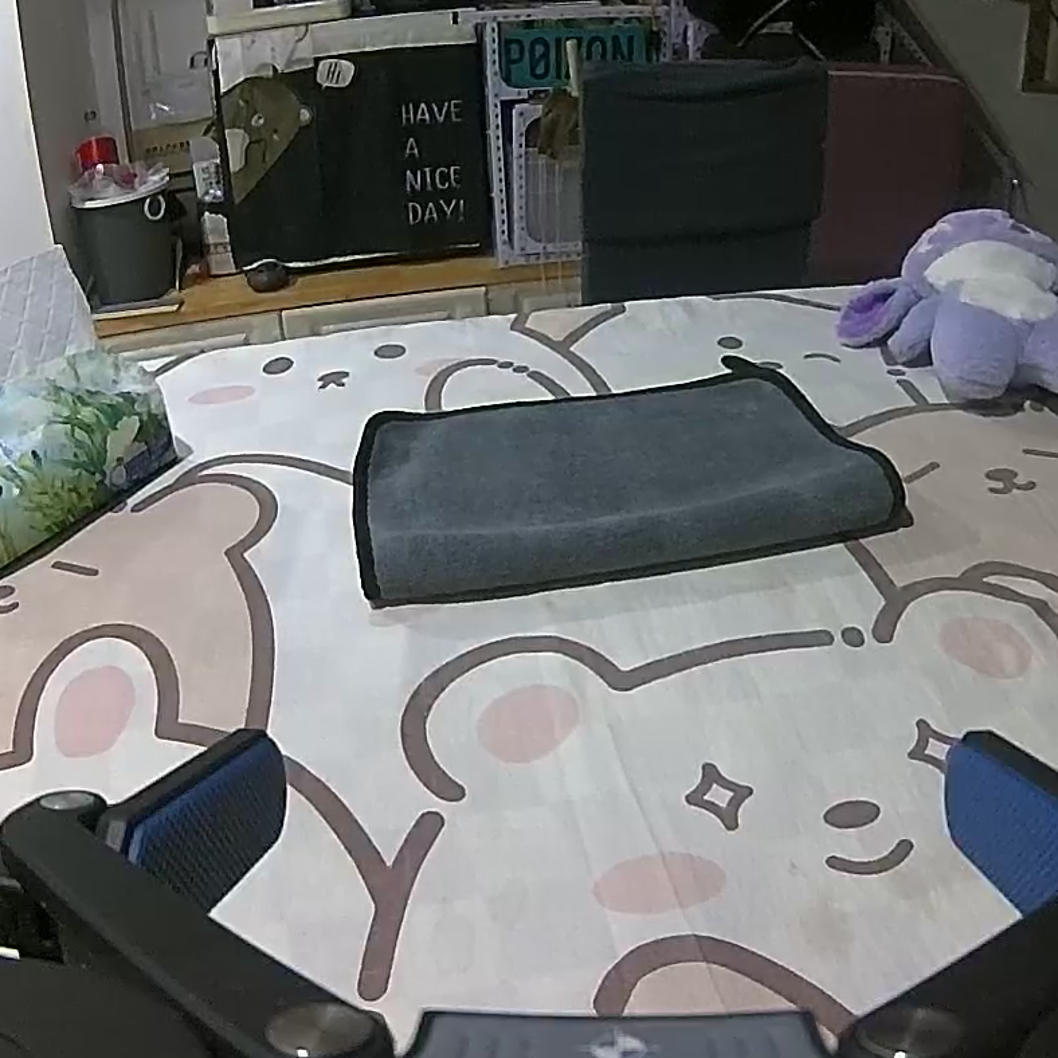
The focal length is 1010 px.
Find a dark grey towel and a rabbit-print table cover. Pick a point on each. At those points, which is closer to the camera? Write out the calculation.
Dark grey towel: pixel (547, 492), depth ≈ 57.0 cm
Rabbit-print table cover: pixel (666, 790), depth ≈ 40.4 cm
Depths: 40.4 < 57.0
Closer: rabbit-print table cover
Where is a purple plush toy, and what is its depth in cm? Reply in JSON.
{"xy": [987, 298], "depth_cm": 68.9}
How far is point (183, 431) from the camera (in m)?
0.656
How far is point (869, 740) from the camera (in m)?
0.426
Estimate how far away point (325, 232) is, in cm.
222.4
